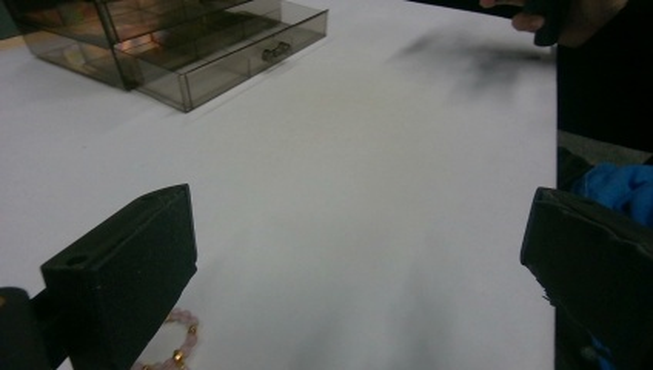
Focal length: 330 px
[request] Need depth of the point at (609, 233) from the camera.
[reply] 65 mm
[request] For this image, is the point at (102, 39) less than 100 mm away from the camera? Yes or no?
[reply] No
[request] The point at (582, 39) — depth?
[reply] 352 mm
